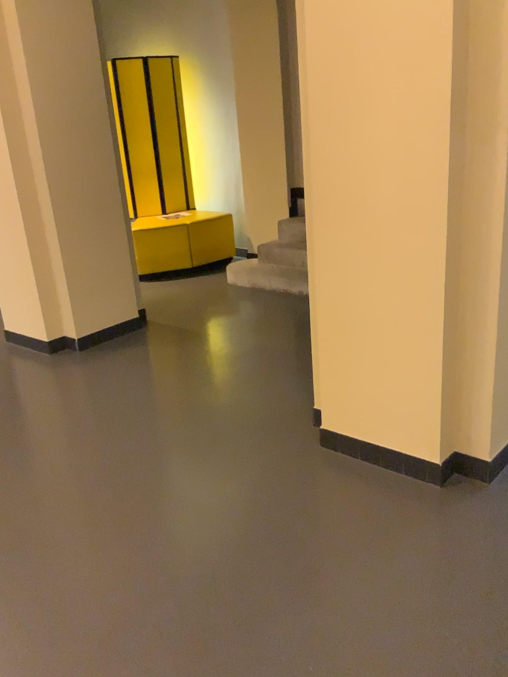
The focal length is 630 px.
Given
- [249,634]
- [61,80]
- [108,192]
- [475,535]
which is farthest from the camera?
[108,192]

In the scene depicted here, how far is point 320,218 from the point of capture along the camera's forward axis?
235 centimetres

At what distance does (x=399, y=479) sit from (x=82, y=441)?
146 cm

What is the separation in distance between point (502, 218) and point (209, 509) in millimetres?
1464

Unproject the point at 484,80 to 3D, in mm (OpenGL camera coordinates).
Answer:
(717, 802, -1944)

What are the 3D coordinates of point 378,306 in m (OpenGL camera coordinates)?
(0.46, 0.12, -2.33)

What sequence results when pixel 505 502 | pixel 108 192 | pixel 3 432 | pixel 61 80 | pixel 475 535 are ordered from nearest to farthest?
pixel 475 535 → pixel 505 502 → pixel 3 432 → pixel 61 80 → pixel 108 192

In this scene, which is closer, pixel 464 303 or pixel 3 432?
pixel 464 303

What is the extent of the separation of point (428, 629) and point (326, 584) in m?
0.33

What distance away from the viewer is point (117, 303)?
433cm

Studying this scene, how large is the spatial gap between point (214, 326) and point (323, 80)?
241 cm

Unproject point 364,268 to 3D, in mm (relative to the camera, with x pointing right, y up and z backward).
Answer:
(409, 260, -2324)

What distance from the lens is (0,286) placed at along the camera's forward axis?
4.23 m

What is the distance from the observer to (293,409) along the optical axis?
10.1 ft

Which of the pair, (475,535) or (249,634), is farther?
(475,535)

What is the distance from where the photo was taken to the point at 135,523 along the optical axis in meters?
2.31

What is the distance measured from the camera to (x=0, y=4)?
3418mm

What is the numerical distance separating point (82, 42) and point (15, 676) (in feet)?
11.2

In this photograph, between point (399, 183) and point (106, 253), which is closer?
point (399, 183)

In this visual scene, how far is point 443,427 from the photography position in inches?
92.1

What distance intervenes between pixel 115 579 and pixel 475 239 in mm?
1640

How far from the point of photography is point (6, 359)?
161 inches

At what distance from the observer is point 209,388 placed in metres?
3.40
